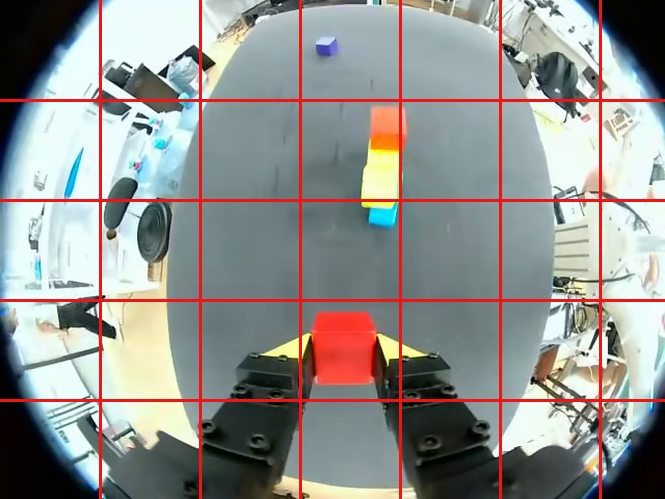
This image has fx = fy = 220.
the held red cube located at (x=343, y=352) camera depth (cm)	9.8
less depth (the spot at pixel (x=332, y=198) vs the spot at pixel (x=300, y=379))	spot at pixel (x=300, y=379)
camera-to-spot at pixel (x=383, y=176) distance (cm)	18.7
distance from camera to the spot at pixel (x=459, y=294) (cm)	25.9
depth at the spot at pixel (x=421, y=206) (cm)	26.8
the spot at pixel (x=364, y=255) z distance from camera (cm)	27.5
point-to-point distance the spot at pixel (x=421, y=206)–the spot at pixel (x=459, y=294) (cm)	12.8
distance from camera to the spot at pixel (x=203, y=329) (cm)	29.5
